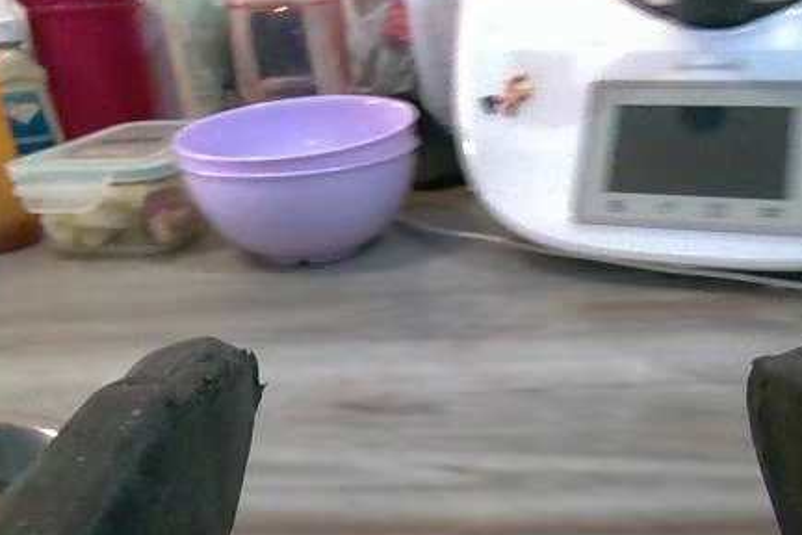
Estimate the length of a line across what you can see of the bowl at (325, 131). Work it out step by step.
Actual size ≈ 14.0 cm
Edges: (173, 147), (415, 123)
Apparent size = √((415 − 173)² + (147 − 123)²) = 243 px
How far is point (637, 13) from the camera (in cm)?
42.2
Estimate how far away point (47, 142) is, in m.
0.656
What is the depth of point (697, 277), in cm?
40.5
